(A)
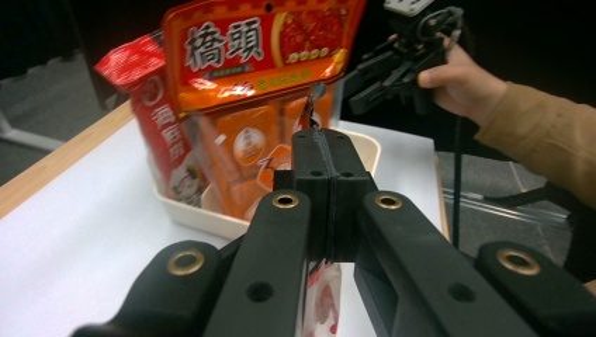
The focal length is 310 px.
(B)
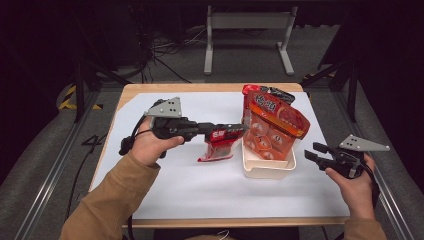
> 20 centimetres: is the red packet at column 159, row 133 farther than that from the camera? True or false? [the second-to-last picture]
True
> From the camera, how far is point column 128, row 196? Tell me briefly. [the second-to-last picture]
39.1 centimetres, roughly.
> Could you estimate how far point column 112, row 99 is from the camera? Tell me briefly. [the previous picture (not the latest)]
Around 138.2 centimetres.
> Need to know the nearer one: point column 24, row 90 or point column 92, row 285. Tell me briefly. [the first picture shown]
Point column 92, row 285 is closest.
